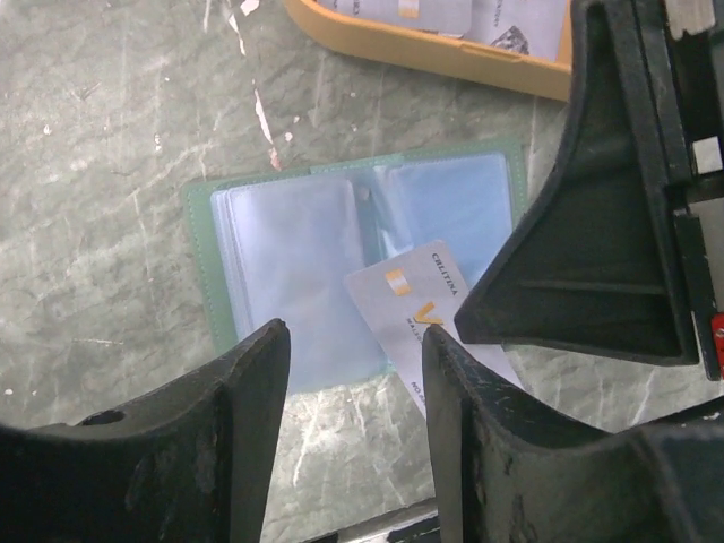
<question>which one is more distant point column 177, row 385 or point column 428, row 462
Answer in JSON.</question>
<answer>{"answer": "point column 428, row 462"}</answer>
<question>Which lies at a shorter distance from the camera: point column 175, row 503 or the card holder near column 350, row 255? Answer in JSON.</question>
<answer>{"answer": "point column 175, row 503"}</answer>
<question>Range to the orange tray near column 429, row 54 (cm)? Answer in JSON.</question>
<answer>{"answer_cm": 20}</answer>
<question>Next, the distance between point column 165, row 169 and the card holder near column 350, row 255. (in cm) Answer in JSON.</question>
<answer>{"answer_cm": 9}</answer>
<question>Depth to point column 388, row 172, please. (in cm) Answer in JSON.</question>
<answer>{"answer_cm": 23}</answer>
<question>Which is more close to camera, point column 93, row 126 or point column 453, row 389? Answer in JSON.</question>
<answer>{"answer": "point column 453, row 389"}</answer>
<question>Tell me the distance from the viewpoint to point column 165, row 169. (in cm) Answer in JSON.</question>
<answer>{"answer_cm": 23}</answer>
